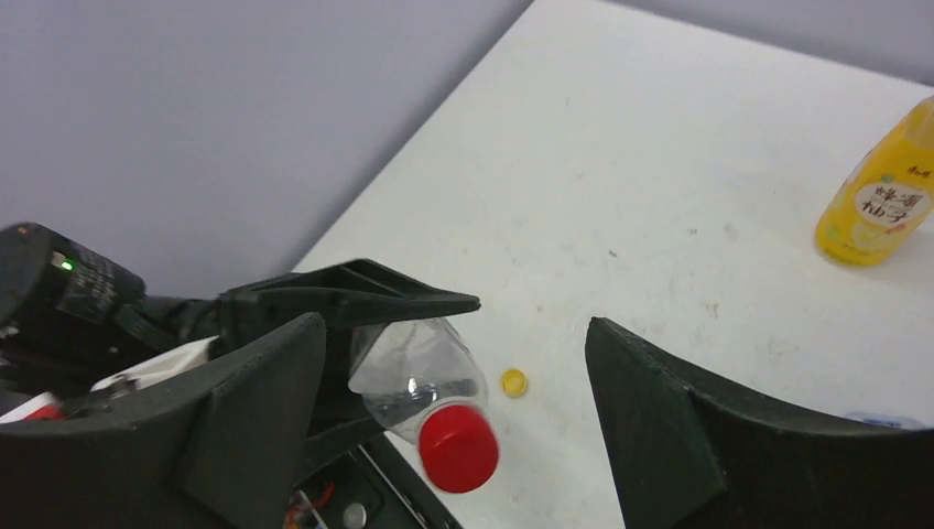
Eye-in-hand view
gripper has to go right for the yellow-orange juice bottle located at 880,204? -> yes
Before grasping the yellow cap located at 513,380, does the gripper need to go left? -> no
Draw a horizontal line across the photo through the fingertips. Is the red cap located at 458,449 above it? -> no
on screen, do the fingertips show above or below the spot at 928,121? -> below
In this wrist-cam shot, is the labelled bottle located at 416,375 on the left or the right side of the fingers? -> left
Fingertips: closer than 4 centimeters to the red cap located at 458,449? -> no
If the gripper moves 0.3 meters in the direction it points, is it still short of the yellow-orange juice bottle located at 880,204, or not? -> no
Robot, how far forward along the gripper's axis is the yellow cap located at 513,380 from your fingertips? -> 170 millimeters
